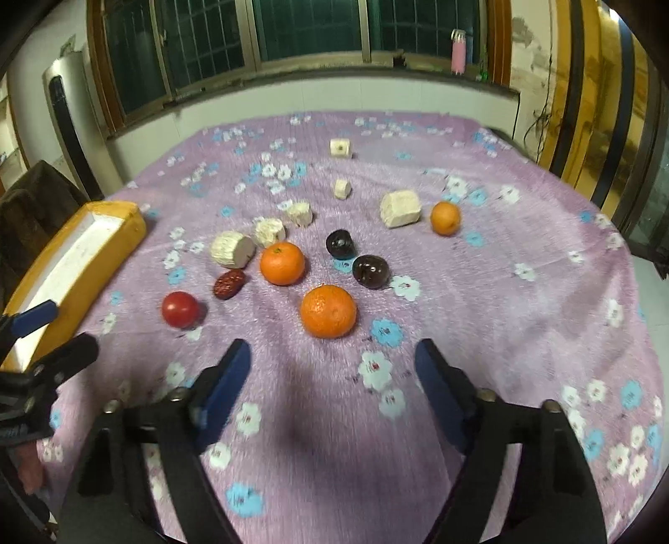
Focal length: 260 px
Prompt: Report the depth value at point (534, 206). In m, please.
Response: Looks like 0.205 metres.

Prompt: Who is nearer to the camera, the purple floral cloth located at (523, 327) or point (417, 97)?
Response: the purple floral cloth located at (523, 327)

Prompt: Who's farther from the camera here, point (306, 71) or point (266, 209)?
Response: Probably point (306, 71).

